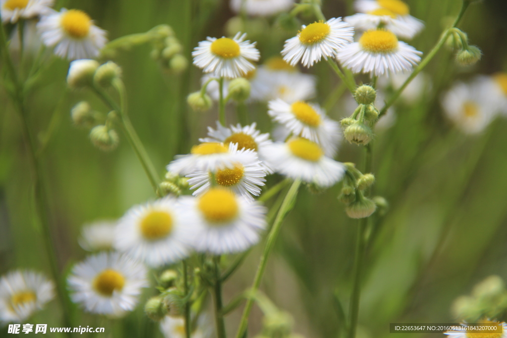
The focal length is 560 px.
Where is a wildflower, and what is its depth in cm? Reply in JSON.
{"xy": [225, 220], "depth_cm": 10.9}
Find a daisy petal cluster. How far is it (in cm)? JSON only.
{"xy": [317, 42], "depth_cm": 13.7}
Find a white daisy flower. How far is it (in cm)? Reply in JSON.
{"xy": [210, 158], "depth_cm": 11.3}
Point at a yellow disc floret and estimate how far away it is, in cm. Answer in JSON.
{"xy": [218, 205], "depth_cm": 10.8}
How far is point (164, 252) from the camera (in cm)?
10.8
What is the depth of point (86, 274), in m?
0.161
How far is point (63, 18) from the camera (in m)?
0.165
